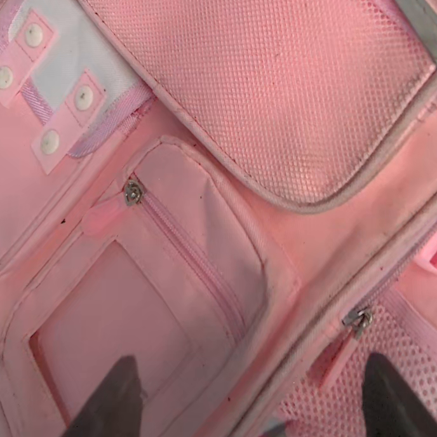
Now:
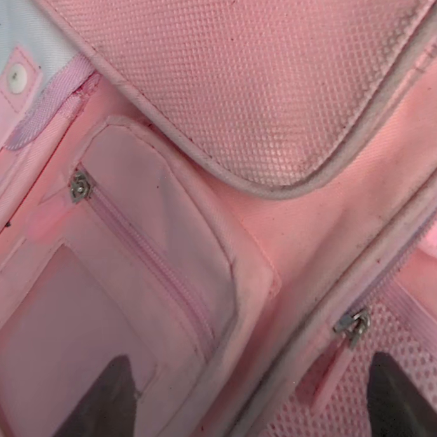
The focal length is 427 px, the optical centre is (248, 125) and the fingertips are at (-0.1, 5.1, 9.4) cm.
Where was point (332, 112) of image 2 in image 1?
[351, 147]
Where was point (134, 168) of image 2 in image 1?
[182, 180]
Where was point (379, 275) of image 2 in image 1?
[381, 280]
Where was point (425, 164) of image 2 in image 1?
[422, 194]
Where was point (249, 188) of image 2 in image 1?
[280, 203]
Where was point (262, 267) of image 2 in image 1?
[286, 268]
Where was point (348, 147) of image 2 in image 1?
[362, 176]
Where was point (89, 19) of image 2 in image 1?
[154, 56]
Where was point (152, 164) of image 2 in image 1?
[197, 178]
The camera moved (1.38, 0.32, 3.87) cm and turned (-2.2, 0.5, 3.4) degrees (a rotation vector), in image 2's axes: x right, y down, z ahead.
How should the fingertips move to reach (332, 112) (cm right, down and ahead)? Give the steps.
Same point in image 1: (351, 147)
Lens distortion: small
Corrected for the turn = (351, 147) rotated by (2.2, -0.5, -3.4) degrees = (348, 125)
Shift in x = 348 − 332 = 16 px
Pixels from centre = 348 − 248 = 100 px
Depth = (focal length × move right − pixels from centre × move ahead) / shift = (427 × 1.38 − 100 × 3.87) / 16 = (589.26 − 387) / 16 = 202.26 / 16 = 12.6 cm
Right of the camera = (x − centre x) × depth / focal length = (332 − 248) × 12.6 / 427 = 2.5 cm
Down from the camera = (y − centre y) × depth / focal length = (112 − 125) × 12.6 / 427 = -0.4 cm
From the fingertips = (right, down, depth) − fingertips = (2.5, -0.4, 12.6) − (-0.1, 5.1, 9.4) = (2.6, -5.5, 3.2) cm
Between the fingers? no
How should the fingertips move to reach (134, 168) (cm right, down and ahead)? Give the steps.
Same point in image 1: (182, 180)
Lens distortion: small
Corrected for the turn = (182, 180) rotated by (2.2, -0.5, -3.4) degrees = (181, 167)
Shift in x = 181 − 134 = 47 px
Pixels from centre = 181 − 248 = -67 px
Depth = (focal length × move right − pixels from centre × move ahead) / shift = (427 × 1.38 − (-67) × 3.87) / 47 = (589.26 − (-259.29)) / 47 = 848.55 / 47 = 18.1 cm
Right of the camera = (x − centre x) × depth / focal length = (134 − 248) × 18.1 / 427 = -4.8 cm
Down from the camera = (y − centre y) × depth / focal length = (168 − 125) × 18.1 / 427 = 1.8 cm
From the fingertips = (right, down, depth) − fingertips = (-4.8, 1.8, 18.1) − (-0.1, 5.1, 9.4) = (-4.7, -3.3, 8.7) cm
Between the fingers? no
